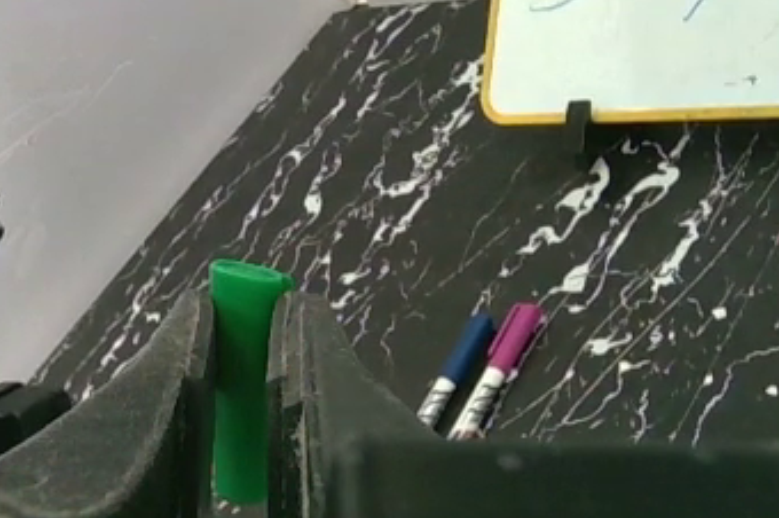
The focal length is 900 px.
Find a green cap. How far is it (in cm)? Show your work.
Pixel: (246, 292)
Opposite edges: (252, 264), (252, 503)
Apparent size = 503 - 264 = 239 px
Real size ≈ 4.0 cm
Depth = focal length * real size / apparent size = 900 * 4.0 / 239 = 15.1 cm
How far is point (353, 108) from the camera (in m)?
0.739
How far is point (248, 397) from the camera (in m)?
0.145
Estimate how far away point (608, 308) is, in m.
0.450
